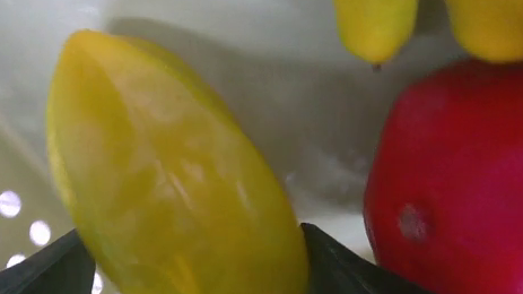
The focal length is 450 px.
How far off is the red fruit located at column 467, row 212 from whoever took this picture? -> Roughly 8.3 centimetres.
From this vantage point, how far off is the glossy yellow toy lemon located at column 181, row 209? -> Roughly 9.8 centimetres.
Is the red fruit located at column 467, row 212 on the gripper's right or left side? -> Right.
